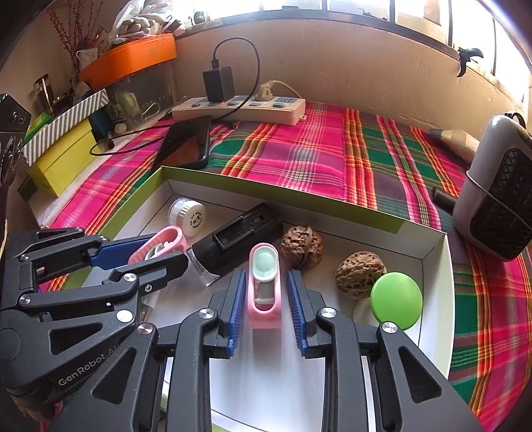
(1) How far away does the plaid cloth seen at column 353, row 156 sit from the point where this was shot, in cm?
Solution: Around 22 centimeters.
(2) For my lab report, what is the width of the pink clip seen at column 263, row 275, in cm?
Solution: Around 2 centimeters.
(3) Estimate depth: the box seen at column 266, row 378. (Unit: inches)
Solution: Around 4 inches.
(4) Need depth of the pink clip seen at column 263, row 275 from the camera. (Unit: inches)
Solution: Around 4 inches.
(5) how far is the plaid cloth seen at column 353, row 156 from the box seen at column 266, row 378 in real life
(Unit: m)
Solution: Around 0.24 meters.
